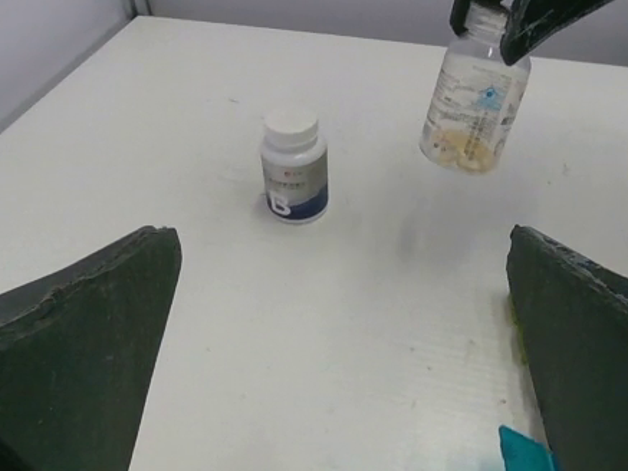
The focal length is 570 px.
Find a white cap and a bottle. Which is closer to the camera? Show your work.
White cap: at (292, 127), depth ≈ 40.5 cm
Bottle: at (477, 95), depth ≈ 31.9 cm
Comparison: 31.9 < 40.5
Closer: bottle
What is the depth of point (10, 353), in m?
0.077
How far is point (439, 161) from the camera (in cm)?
34.6
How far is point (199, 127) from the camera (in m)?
0.553
